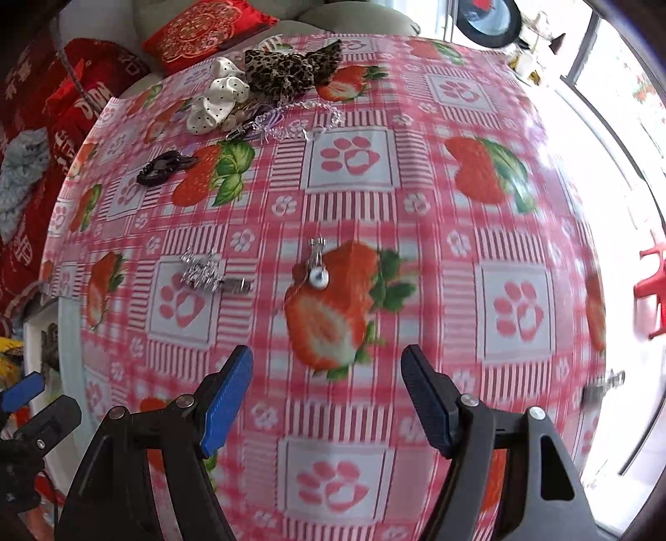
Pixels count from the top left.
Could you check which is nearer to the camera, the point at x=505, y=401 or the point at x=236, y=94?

The point at x=505, y=401.

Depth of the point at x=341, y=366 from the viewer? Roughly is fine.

Roughly 150 mm.

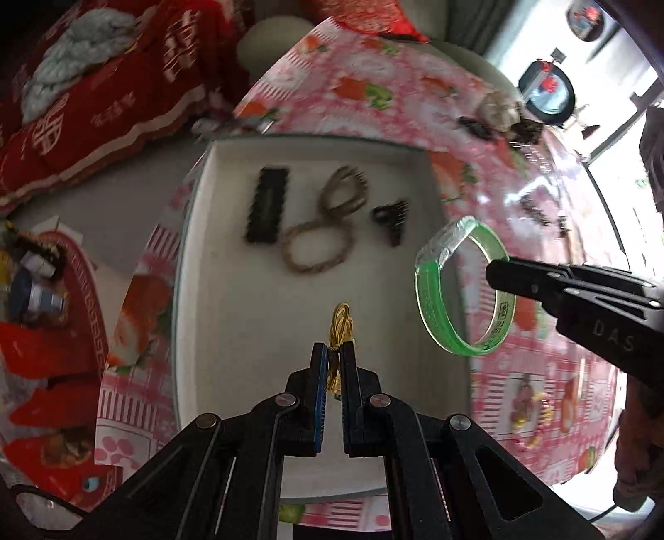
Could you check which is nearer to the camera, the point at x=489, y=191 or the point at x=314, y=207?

The point at x=314, y=207.

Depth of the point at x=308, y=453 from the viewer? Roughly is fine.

Roughly 66 mm.

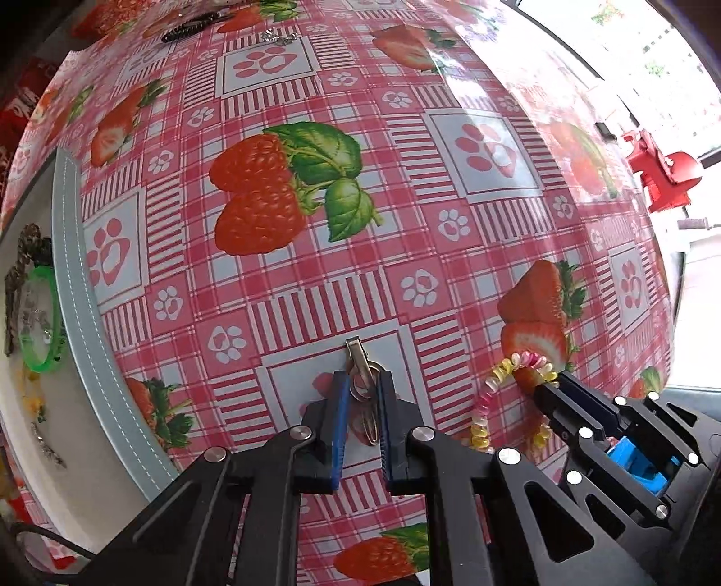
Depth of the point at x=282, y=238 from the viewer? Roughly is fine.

Roughly 132 mm.

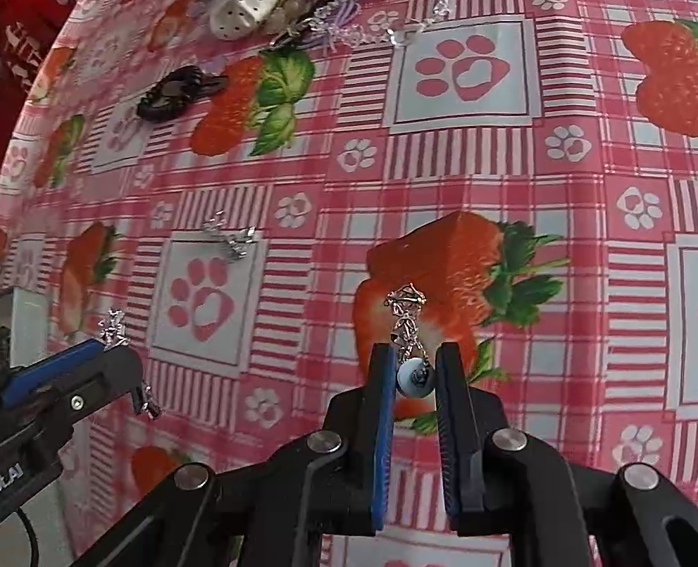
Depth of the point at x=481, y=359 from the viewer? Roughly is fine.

Roughly 155 mm.

